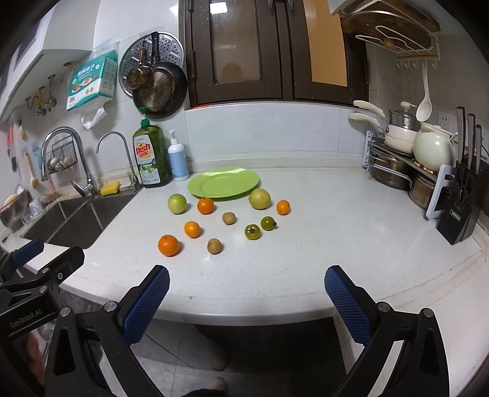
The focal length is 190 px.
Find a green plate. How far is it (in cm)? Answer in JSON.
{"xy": [226, 182], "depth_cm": 59.9}
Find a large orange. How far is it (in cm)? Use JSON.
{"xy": [168, 245], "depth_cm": 31.9}
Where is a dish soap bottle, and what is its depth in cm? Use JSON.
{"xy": [177, 156], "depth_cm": 60.0}
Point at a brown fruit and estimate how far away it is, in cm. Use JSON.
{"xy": [214, 245], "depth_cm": 32.5}
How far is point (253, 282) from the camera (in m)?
0.28
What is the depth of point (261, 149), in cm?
68.3
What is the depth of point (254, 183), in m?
0.54
